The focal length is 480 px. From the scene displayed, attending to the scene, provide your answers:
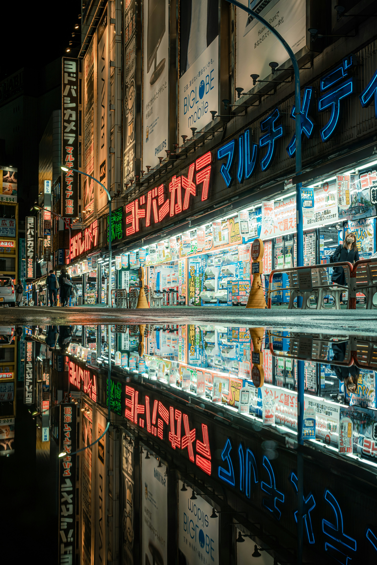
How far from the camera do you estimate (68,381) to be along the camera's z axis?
260 centimetres

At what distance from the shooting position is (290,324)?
7094mm

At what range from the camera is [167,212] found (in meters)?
22.5

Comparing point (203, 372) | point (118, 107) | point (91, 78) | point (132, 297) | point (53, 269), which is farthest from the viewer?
point (53, 269)

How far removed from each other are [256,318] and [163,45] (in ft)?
59.6

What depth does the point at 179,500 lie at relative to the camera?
1.05m

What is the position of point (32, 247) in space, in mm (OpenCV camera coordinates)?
(-26140, -5934, 79812)

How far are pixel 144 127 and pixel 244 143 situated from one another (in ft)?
38.7

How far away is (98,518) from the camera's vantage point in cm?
104

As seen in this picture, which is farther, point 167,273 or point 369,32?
point 167,273

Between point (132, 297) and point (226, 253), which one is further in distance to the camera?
point (132, 297)

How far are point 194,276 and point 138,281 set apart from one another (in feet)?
31.7

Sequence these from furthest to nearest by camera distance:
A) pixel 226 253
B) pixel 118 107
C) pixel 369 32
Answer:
1. pixel 118 107
2. pixel 226 253
3. pixel 369 32

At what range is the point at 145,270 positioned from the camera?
98.0ft

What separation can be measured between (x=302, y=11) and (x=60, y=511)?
13.7 metres

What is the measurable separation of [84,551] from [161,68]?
24.2 metres

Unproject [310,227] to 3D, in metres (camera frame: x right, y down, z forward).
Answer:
(3.56, -1.60, 13.88)

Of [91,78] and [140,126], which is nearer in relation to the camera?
[140,126]

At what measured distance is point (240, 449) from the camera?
1.36m

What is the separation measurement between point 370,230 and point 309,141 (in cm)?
292

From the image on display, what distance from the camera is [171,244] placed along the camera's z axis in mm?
23984

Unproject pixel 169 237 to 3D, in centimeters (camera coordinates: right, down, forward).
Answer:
(-91, -212, 2264)

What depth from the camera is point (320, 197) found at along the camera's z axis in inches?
523
